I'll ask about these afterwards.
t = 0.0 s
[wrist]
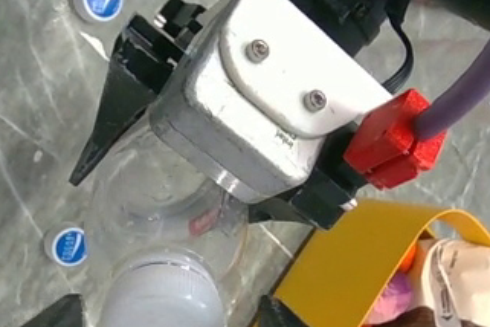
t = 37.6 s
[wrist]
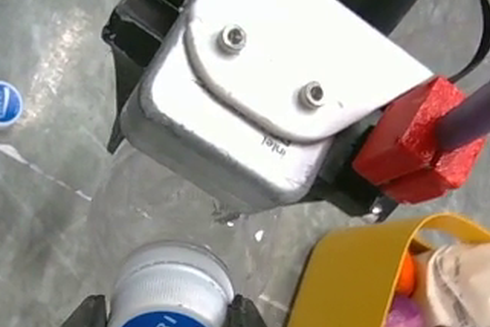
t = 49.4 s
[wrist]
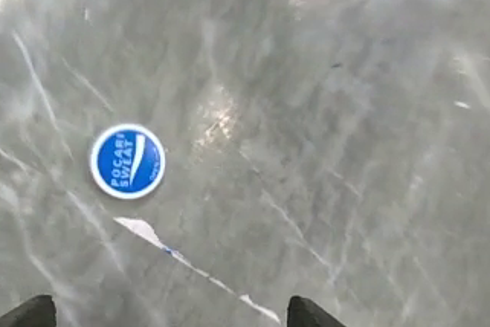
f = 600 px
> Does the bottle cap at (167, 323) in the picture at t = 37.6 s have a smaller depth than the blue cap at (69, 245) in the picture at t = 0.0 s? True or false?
true
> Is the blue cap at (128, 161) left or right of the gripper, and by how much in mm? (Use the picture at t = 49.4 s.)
left by 19mm
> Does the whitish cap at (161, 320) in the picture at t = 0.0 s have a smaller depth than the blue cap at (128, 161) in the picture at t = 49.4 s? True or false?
true
